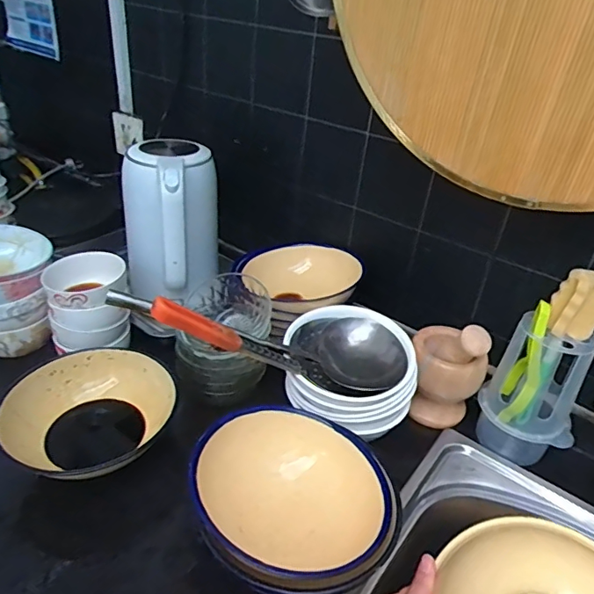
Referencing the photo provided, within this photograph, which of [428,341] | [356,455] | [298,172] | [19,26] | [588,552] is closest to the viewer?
[588,552]

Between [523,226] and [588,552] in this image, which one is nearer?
[588,552]

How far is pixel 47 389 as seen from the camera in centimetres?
60.8

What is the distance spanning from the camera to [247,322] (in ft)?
2.273

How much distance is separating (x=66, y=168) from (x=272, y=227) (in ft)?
1.678

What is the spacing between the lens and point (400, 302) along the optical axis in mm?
774

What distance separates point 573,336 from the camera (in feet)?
1.900

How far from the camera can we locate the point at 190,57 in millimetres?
830

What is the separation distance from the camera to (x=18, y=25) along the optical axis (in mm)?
1143

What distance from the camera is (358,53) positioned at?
1.643ft

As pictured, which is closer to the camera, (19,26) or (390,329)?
(390,329)

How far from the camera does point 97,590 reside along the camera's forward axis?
1.582 feet

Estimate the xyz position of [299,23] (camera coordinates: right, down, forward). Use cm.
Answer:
(0.4, -44.2, 80.1)

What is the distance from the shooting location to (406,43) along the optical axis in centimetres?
47.3

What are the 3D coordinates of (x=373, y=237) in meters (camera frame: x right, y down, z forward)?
(0.118, -0.092, 0.771)

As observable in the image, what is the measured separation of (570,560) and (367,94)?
18.66 inches

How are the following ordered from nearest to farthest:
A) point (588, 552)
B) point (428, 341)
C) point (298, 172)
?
point (588, 552)
point (428, 341)
point (298, 172)

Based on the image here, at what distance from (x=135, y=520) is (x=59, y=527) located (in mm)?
80

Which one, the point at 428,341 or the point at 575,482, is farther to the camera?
the point at 575,482

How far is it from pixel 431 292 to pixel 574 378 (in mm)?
229

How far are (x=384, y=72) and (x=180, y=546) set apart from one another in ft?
1.736

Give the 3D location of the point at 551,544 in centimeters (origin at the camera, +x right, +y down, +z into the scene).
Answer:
(22.5, 21.9, 43.9)

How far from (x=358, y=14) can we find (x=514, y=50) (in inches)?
5.92
